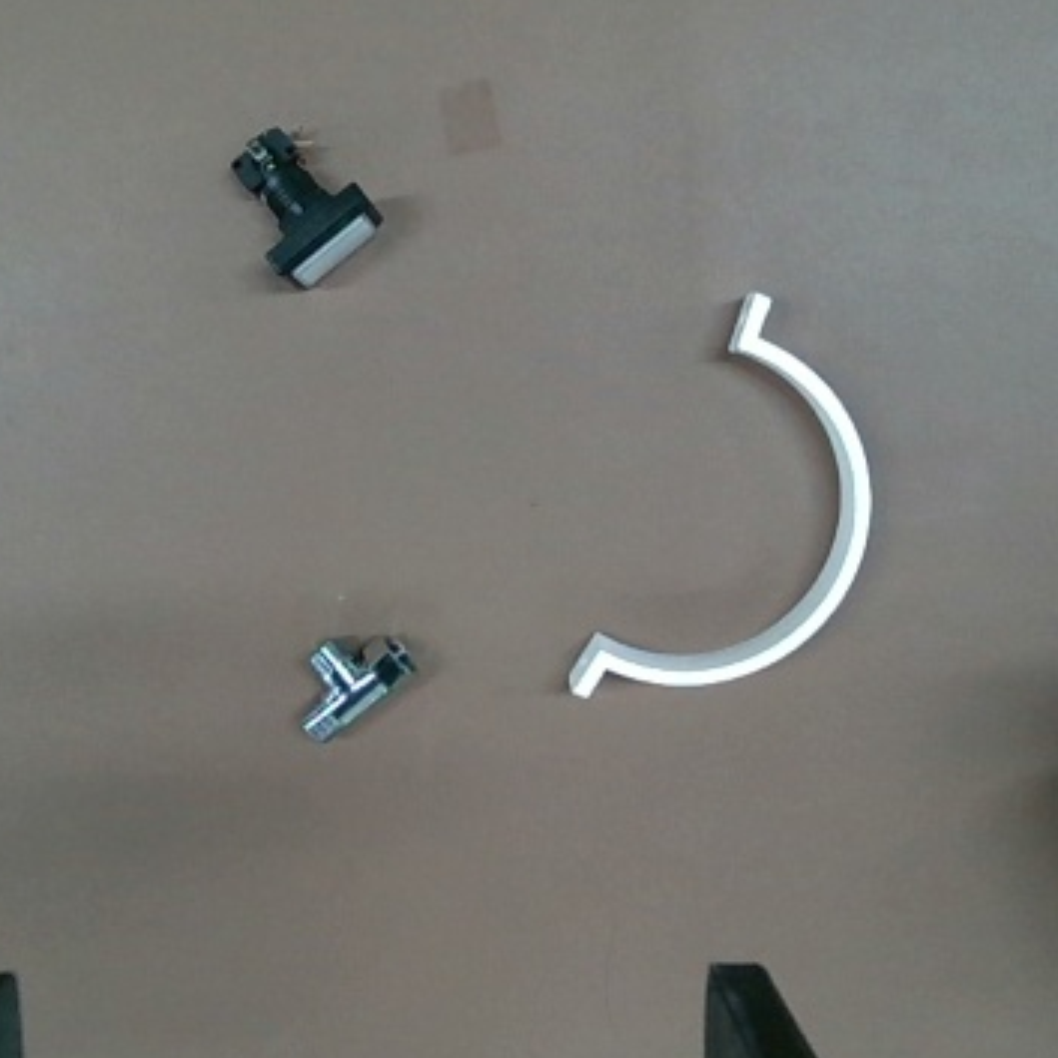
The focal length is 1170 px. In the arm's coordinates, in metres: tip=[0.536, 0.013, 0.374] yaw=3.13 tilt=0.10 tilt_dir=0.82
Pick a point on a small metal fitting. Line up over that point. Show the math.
Small metal fitting: pixel (358, 675)
Going straight down, the gripper lands at: (475, 559)
Error right in the picture: about -0.053 m
Error up in the picture: about -0.051 m
Picture right, in the arm's axes = (cos(yaw), sin(yaw)) = (cos(3.13), sin(3.13)) = (-1.000, 0.012)
Picture up, in the arm's axes = (-sin(yaw), cos(yaw)) = (-0.012, -1.000)
Move = error right * picture right + error up * picture up = -0.053 * (-1.000, 0.012) + (-0.051) * (-0.012, -1.000) = (0.054, 0.050) m
Target = tip + move = (0.536, 0.013) + (0.054, 0.050) = (0.590, 0.063) m
Distance to move = sqrt(0.054^2 + 0.050^2) = 0.074 m
Lined up to begin with (within 0.02 m)? 0.074 >= 0.02, so no
